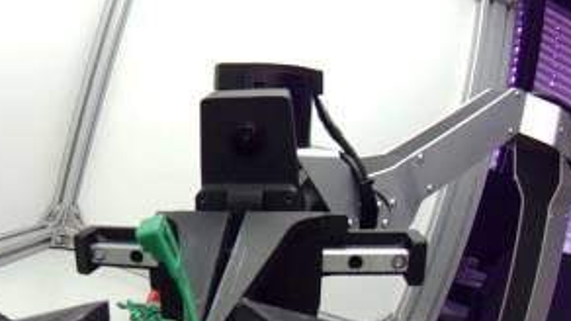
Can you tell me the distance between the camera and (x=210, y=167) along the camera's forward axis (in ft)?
0.684

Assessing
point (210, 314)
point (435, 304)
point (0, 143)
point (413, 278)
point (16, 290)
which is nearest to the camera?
point (210, 314)

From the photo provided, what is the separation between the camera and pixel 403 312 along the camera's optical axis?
31.19 inches

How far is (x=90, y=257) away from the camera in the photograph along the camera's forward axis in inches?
7.74

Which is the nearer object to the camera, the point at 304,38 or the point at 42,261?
the point at 42,261

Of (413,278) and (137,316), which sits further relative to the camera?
(137,316)

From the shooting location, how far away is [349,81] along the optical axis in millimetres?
826

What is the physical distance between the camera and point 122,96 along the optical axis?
0.826 m

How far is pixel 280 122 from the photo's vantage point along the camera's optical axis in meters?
0.205

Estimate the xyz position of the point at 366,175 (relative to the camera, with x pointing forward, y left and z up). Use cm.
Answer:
(29.8, -5.5, -0.9)

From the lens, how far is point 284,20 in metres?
0.826

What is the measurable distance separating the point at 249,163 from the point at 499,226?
200.6 centimetres

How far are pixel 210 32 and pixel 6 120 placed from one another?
16.36 inches

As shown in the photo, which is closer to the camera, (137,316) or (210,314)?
(210,314)

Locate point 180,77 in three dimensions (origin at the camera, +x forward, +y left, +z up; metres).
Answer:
(0.825, 0.196, 0.162)

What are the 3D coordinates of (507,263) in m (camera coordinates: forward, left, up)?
(0.964, -0.553, -0.229)

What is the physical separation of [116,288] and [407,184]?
1.824ft

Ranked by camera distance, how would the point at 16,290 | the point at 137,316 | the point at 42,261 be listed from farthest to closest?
the point at 42,261 > the point at 16,290 > the point at 137,316

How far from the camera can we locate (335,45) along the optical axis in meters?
0.825

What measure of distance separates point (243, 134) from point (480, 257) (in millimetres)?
1982

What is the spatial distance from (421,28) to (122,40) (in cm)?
59.6

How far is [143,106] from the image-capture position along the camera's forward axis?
2.709 ft

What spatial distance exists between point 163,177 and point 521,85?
251.9 centimetres
